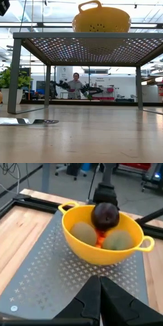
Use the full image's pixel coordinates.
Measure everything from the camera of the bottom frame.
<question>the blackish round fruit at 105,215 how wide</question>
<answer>2.2in</answer>
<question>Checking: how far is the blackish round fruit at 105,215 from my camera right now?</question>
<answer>13.7in</answer>
